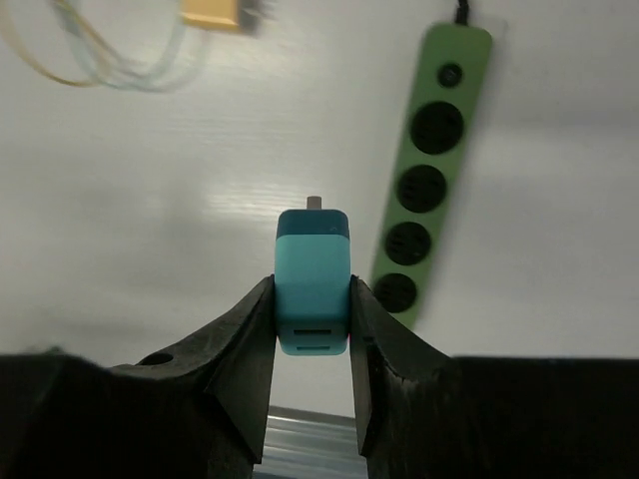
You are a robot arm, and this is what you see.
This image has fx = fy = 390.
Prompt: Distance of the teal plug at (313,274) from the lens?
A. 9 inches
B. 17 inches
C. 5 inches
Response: C. 5 inches

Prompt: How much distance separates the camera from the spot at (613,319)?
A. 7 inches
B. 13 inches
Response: B. 13 inches

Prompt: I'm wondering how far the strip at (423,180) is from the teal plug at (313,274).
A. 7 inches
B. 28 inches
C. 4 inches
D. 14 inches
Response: A. 7 inches

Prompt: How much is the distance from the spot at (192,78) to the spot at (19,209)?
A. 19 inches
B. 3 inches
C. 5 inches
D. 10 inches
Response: D. 10 inches

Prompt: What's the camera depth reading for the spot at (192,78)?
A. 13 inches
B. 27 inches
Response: A. 13 inches

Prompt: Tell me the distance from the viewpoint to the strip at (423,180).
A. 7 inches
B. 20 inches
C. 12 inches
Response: C. 12 inches

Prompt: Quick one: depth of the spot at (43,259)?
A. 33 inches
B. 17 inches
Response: B. 17 inches

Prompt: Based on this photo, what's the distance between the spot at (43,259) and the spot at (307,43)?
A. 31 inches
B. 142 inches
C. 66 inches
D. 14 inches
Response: D. 14 inches

